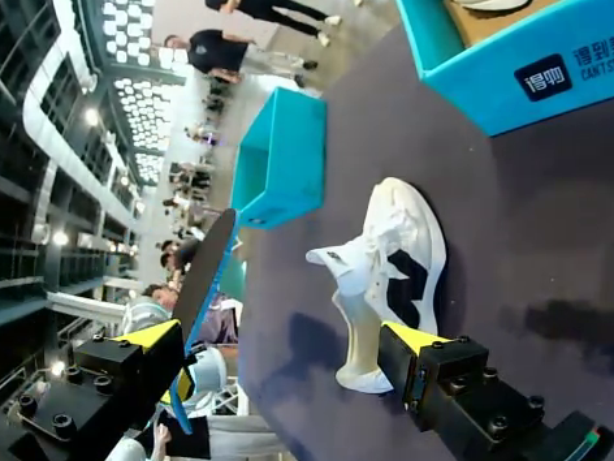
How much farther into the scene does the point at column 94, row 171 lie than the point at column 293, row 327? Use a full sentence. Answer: Along the optical axis, the point at column 94, row 171 is offset behind the point at column 293, row 327 by 4.69 metres.
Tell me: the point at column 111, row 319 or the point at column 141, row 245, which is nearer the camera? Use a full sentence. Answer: Of the point at column 111, row 319 and the point at column 141, row 245, the shallower in depth is the point at column 111, row 319.
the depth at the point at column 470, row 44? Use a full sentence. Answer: The distance from the camera to the point at column 470, row 44 comes out to 0.28 metres.
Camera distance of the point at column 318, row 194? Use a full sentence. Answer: From the viewpoint of this photo, the point at column 318, row 194 is 0.63 metres away.
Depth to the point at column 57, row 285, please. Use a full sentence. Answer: From the lens, the point at column 57, row 285 is about 4.61 metres away.
